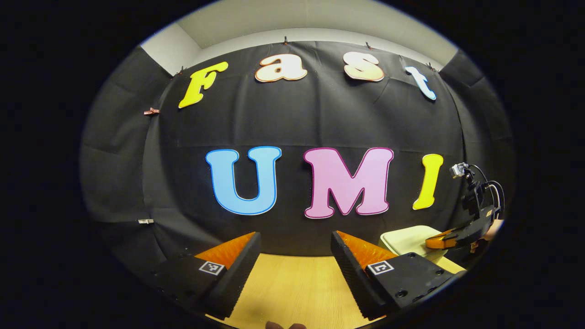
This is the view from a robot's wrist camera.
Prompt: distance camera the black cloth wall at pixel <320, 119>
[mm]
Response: 503 millimeters

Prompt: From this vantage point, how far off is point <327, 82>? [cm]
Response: 50.1 centimeters

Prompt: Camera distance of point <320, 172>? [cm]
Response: 49.7 centimeters

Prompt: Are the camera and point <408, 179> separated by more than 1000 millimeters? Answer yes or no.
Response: no

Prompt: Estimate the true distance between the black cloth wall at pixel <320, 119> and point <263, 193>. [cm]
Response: 37.5 centimeters

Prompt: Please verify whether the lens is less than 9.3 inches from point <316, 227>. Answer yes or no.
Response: no

